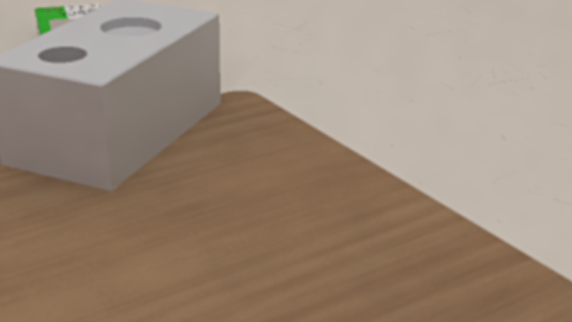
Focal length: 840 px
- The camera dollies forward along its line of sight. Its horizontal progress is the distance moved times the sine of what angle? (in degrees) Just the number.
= 63
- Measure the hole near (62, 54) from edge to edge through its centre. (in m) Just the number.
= 0.014
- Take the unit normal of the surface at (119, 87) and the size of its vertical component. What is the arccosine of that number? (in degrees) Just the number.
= 90
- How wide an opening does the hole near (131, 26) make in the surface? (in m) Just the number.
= 0.019
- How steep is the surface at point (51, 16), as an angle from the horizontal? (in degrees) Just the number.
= 0
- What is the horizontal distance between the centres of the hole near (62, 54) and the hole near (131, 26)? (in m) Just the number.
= 0.031
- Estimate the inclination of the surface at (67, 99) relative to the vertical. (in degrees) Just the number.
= 0
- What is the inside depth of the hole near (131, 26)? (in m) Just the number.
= 0.003
